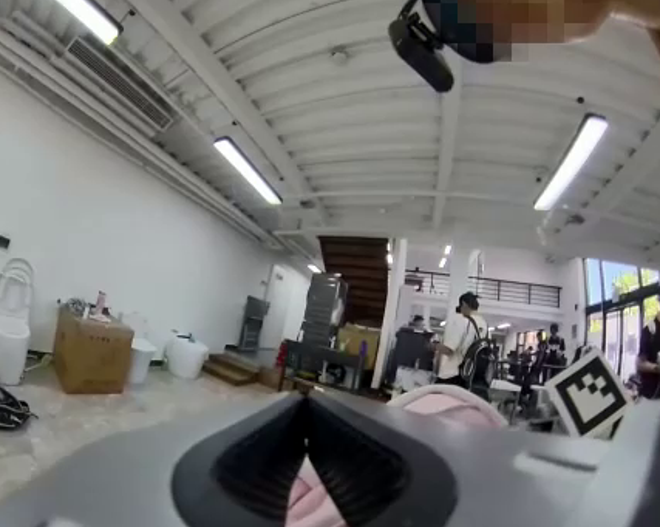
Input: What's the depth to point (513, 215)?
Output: approximately 267.7 centimetres
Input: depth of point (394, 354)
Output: approximately 310.3 centimetres
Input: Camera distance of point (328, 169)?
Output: approximately 267.8 centimetres
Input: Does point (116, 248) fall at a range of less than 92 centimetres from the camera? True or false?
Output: false
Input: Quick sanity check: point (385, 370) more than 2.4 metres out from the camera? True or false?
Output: true
